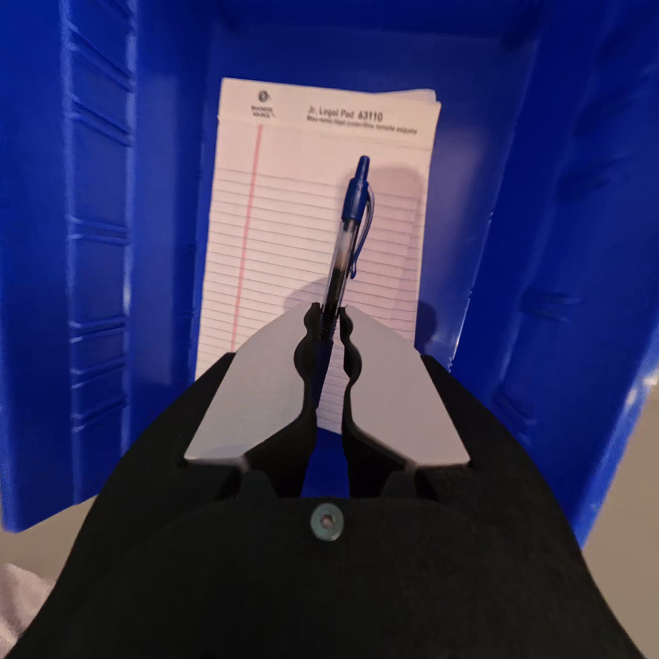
**please estimate depth for the lined notepad at (285, 221)
(Unit: millimeters)**
Approximately 178mm.

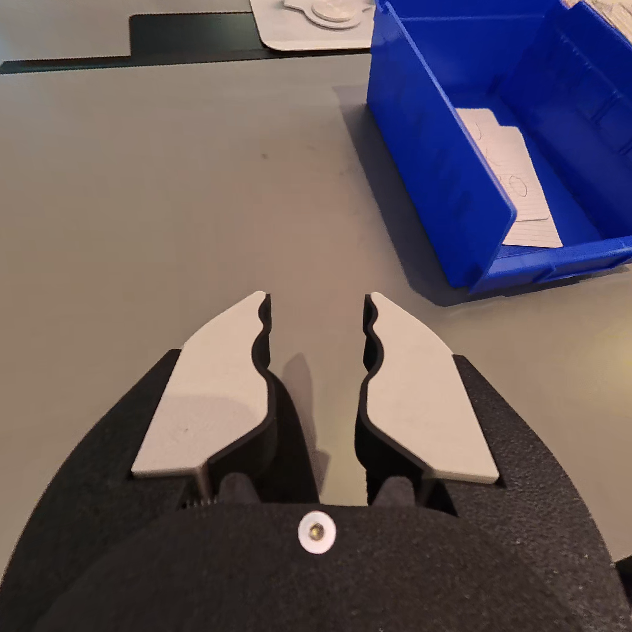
**please estimate depth for the grey table at (150, 192)
(Unit: millimeters)**
Approximately 296mm.

